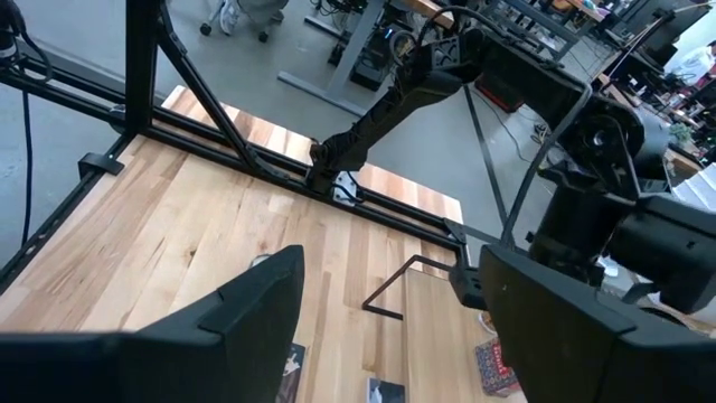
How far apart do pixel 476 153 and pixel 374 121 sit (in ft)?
7.709

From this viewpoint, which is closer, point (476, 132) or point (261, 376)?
point (261, 376)

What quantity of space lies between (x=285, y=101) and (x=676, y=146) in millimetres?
2694

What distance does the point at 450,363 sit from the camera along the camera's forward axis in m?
0.491

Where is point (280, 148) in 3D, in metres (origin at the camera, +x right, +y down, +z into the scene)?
(-0.168, -0.114, 0.806)

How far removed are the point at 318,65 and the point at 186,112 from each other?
198.3cm

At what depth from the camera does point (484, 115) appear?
10.735ft

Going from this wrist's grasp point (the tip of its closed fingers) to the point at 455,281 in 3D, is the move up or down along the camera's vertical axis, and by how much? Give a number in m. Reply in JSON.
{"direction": "down", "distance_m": 0.063}

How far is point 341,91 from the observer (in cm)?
239.0

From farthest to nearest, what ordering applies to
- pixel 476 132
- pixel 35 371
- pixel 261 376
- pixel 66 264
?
pixel 476 132 > pixel 66 264 > pixel 261 376 > pixel 35 371

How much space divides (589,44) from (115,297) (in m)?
5.418

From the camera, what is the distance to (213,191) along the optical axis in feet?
2.188

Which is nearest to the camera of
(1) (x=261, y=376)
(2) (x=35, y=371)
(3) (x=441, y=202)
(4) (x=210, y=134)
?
(2) (x=35, y=371)

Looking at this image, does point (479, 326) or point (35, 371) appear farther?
point (479, 326)

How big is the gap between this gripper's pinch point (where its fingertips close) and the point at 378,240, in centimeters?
67.2

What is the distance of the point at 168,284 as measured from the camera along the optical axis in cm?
53.2

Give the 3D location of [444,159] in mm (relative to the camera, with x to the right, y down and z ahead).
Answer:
(605, -281, 2534)

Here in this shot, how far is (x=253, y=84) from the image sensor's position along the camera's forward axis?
2.120 metres

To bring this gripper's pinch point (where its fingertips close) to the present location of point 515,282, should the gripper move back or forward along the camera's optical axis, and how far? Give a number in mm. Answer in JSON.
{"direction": "back", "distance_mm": 23}

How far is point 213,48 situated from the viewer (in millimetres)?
2163

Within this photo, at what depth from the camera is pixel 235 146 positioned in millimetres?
680

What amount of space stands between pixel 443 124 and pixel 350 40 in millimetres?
1074

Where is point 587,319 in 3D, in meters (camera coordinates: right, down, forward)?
(0.041, 0.021, 0.064)

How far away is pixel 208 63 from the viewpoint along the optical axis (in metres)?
2.063

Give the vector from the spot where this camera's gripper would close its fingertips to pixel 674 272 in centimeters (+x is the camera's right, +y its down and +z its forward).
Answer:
(23.0, 3.6, 16.6)

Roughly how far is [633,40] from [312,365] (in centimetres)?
398.1

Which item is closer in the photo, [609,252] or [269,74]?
[609,252]
